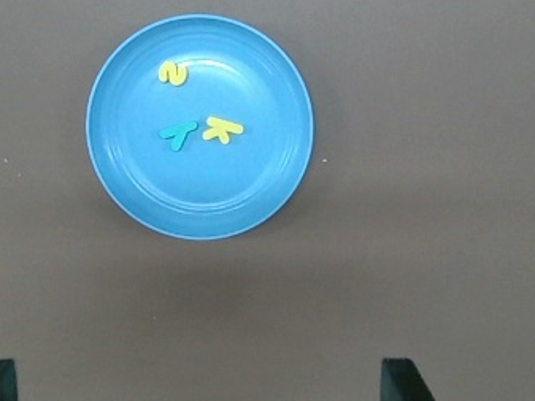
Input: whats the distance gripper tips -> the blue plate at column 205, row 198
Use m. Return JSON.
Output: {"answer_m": 0.395}
